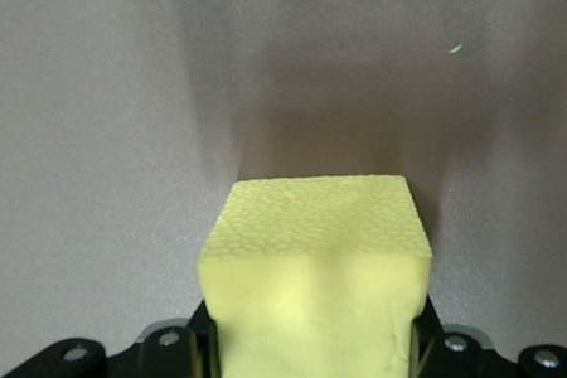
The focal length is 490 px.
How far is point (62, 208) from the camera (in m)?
0.173
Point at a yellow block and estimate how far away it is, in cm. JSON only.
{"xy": [315, 263], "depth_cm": 11.9}
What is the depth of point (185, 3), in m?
0.157
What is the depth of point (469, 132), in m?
0.171
